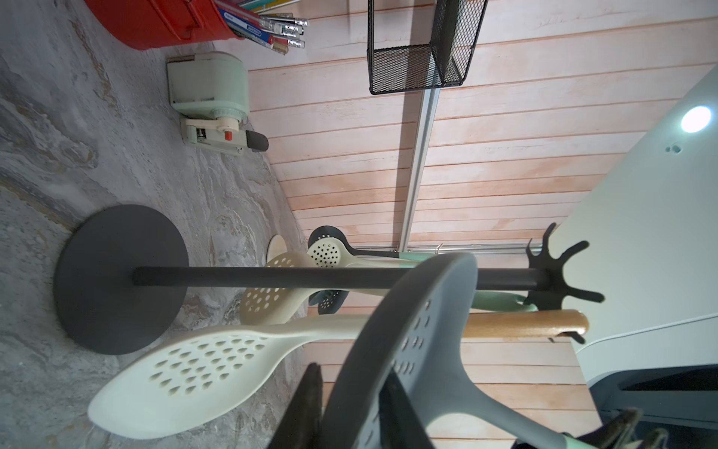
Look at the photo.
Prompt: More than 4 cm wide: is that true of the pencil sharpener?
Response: yes

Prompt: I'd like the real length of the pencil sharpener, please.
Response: 14.7 cm

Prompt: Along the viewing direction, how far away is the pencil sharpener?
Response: 29.4 cm

